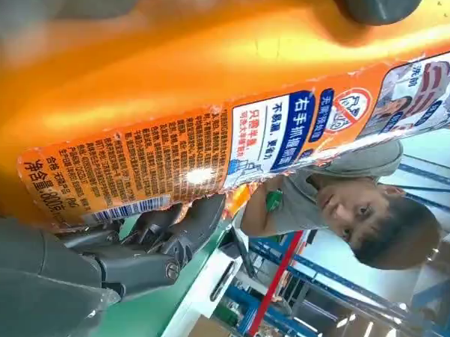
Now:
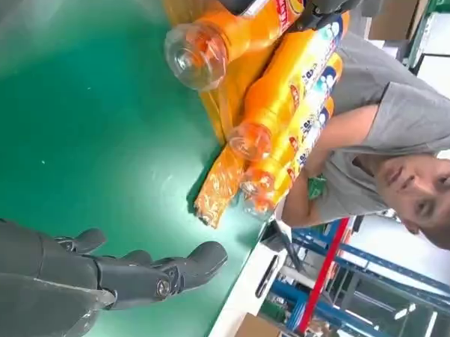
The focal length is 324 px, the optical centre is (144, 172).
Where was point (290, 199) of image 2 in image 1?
[249, 210]
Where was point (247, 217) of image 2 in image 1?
hidden
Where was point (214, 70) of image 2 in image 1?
moved
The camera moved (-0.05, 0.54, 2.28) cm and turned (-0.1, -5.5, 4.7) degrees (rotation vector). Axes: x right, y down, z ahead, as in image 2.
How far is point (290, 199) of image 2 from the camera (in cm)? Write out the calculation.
Same point in image 1: (249, 210)
Lens distortion: small
Corrected for the turn = (249, 210) rotated by (0.1, 5.5, -4.7) degrees = (287, 200)
Shift in x = 287 - 290 = -3 px, too small to triangulate
Depth: about 98.9 cm
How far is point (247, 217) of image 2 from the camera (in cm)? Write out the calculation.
Same point in image 1: hidden, so can't triangulate
Depth: about 73.9 cm
